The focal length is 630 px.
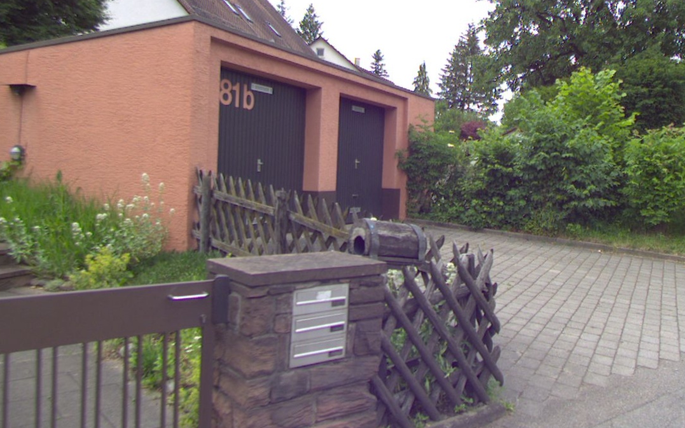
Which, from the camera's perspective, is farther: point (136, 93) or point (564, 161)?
point (564, 161)

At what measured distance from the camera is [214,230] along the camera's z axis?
6772 millimetres

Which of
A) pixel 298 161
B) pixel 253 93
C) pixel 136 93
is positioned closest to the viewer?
pixel 136 93

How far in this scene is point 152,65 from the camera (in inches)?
284

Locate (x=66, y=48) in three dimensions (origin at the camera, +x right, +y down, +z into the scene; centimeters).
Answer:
(-334, -195, 786)

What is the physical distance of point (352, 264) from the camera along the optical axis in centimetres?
730

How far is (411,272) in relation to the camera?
7.11m

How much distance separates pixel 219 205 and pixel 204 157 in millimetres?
741

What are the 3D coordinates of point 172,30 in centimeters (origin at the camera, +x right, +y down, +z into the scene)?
(-187, -196, 705)

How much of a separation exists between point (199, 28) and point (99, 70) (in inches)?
58.4

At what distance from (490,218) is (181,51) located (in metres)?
6.73

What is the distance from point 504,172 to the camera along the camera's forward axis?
11.7m

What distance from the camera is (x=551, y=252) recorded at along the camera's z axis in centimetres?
947

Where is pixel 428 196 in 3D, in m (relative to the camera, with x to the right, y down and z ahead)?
(1.87, -0.37, 13.47)

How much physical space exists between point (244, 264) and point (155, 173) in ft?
5.90

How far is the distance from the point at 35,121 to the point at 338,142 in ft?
14.5

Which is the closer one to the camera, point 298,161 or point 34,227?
point 34,227

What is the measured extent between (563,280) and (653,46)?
13239 millimetres

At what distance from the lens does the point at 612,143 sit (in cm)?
1144

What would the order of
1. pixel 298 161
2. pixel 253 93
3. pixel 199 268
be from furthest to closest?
pixel 298 161 > pixel 253 93 > pixel 199 268

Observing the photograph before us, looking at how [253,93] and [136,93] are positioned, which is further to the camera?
[253,93]

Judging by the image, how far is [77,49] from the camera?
7775mm

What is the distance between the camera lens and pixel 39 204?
7.53 m
